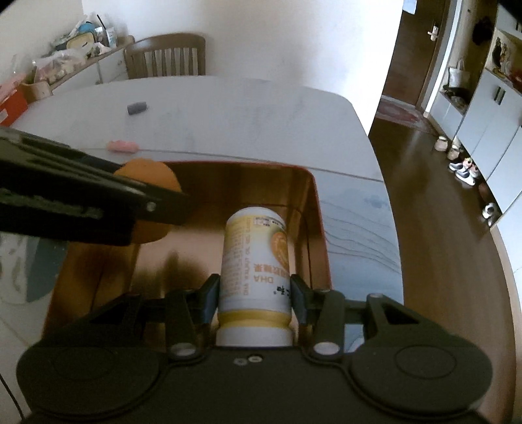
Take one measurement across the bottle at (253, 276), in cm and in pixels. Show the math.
Physical size ~ 3.6 cm
Endpoints: (220, 276), (289, 276)
Apparent size = 289 - 220 = 69 px
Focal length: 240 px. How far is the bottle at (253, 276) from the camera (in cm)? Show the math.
Distance = focal length * physical size / apparent size = 240 * 3.6 / 69 = 12.5 cm
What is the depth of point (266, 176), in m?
0.200
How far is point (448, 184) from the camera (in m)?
1.432
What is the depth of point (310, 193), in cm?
18.4
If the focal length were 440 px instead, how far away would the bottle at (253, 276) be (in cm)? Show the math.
Distance = focal length * physical size / apparent size = 440 * 3.6 / 69 = 23.0 cm
